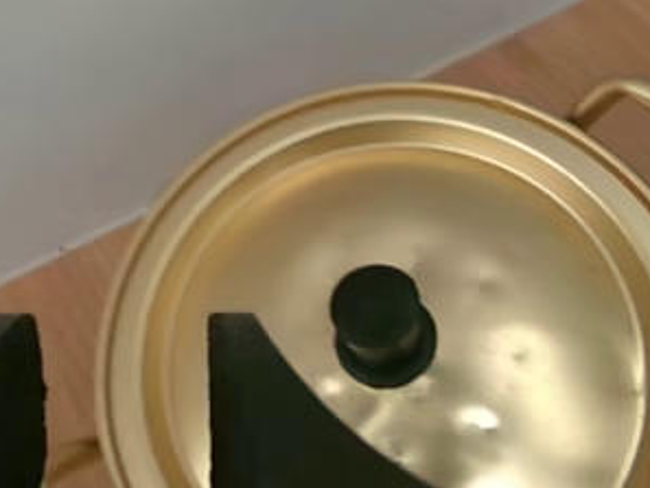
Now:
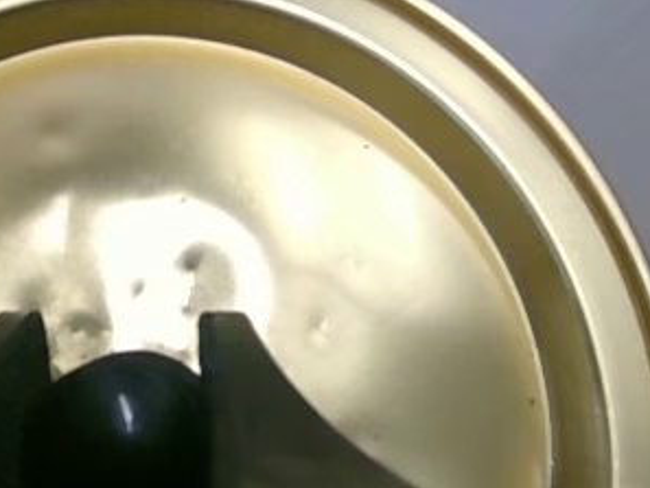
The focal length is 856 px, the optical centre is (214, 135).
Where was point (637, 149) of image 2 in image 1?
out of view
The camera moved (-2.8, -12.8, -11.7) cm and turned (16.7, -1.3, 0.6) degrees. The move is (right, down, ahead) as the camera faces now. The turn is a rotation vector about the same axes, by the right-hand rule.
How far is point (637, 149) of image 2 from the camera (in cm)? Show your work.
In image 1: out of view, so can't triangulate
Depth ≈ 35.9 cm
